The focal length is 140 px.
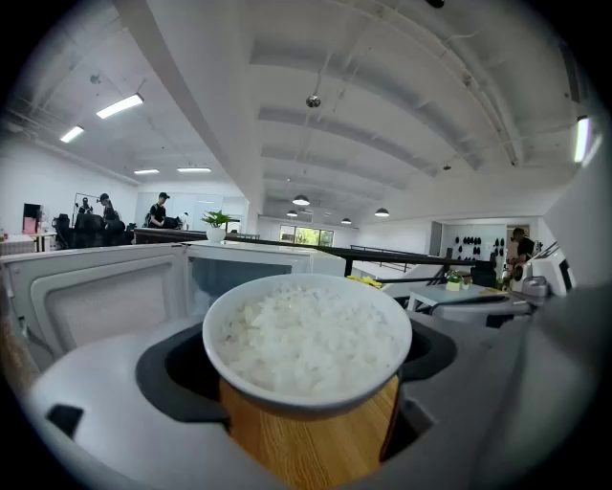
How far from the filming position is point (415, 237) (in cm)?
476.1

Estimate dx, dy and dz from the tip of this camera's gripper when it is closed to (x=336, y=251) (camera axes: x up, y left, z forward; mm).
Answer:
(13, -191, 863)

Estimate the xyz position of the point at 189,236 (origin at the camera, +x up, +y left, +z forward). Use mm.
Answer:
(48, 662, 685)

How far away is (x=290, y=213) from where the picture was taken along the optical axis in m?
6.14

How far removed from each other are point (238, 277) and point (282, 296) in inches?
21.73

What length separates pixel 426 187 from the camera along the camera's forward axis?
410.9 cm

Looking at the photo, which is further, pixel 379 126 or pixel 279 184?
pixel 279 184

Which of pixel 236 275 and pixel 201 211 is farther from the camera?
pixel 201 211

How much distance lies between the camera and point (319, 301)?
0.345 ft

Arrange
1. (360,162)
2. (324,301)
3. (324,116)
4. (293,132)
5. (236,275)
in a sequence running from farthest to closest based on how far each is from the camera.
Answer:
1. (360,162)
2. (293,132)
3. (324,116)
4. (236,275)
5. (324,301)

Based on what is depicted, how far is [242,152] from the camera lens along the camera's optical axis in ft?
8.01

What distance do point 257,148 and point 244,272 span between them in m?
4.00

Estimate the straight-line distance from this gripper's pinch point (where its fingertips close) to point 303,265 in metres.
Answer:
0.28

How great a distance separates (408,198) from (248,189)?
5.51 metres

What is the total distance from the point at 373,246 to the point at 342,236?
56.57 inches

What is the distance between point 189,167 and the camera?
3.42 meters

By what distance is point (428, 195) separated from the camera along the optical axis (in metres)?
4.07

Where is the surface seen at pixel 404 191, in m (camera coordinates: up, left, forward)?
(2.050, -3.715, 4.746)

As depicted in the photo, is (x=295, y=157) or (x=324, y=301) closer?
(x=324, y=301)

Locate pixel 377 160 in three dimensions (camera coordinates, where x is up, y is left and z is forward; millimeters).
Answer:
(2491, -2053, 3627)

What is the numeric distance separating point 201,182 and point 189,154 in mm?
1157

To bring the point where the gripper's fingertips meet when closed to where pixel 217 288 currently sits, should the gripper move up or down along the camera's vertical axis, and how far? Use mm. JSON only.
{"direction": "down", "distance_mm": 127}

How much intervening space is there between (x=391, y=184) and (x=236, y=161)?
487.5 centimetres

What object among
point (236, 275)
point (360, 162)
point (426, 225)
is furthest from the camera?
point (426, 225)

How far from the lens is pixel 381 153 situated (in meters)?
3.33

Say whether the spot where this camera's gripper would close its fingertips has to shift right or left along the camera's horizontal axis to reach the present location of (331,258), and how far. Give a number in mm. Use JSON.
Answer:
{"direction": "right", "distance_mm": 55}

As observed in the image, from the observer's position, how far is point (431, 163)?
313.6 cm
